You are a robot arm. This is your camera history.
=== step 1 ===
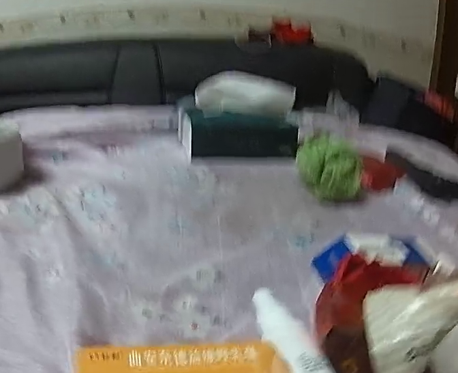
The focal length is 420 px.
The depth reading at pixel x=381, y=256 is 0.299 m.
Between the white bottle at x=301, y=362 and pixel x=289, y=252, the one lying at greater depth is pixel x=289, y=252.
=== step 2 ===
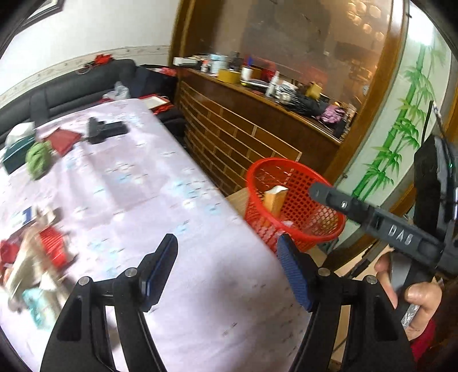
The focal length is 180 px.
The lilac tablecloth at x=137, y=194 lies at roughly 0.266 m from the camera.
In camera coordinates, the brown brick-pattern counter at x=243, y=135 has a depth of 0.707 m.
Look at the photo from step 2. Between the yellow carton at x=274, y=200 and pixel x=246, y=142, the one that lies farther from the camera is pixel x=246, y=142.
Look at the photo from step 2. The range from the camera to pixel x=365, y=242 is 0.458 m.
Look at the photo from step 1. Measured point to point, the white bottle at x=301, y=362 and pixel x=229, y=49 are 1.506 m apart.
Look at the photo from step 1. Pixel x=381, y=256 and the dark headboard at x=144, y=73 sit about 1.373 m from each other.
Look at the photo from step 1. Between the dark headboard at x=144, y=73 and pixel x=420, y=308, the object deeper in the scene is the dark headboard at x=144, y=73.
